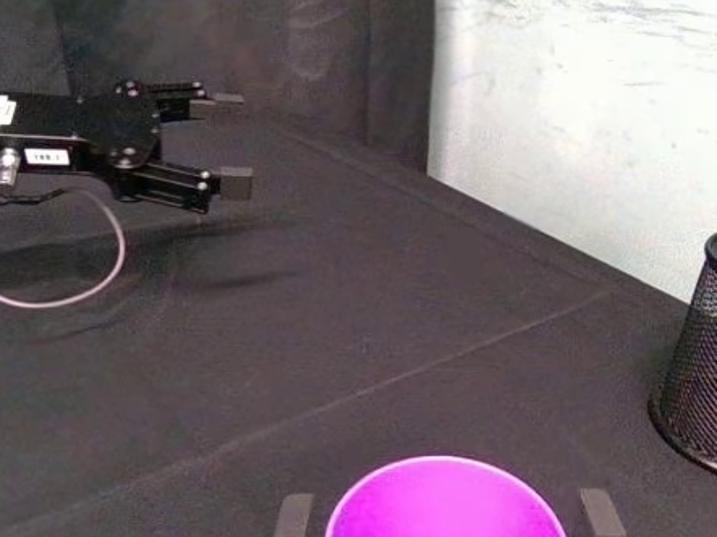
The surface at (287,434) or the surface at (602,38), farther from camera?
the surface at (602,38)
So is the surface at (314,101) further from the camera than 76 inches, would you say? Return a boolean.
false
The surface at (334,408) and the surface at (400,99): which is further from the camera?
the surface at (400,99)
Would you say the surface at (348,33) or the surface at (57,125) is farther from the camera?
the surface at (348,33)
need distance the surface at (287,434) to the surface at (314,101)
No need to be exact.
~27 inches
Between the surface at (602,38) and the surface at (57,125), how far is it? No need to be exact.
~26 inches
